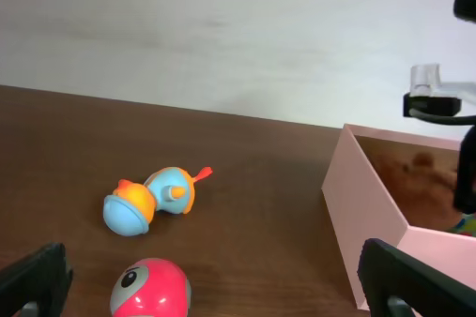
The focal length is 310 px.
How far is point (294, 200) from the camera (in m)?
0.405
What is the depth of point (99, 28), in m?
0.568
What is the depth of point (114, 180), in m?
0.401
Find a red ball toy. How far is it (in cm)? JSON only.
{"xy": [150, 290], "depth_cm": 21.2}
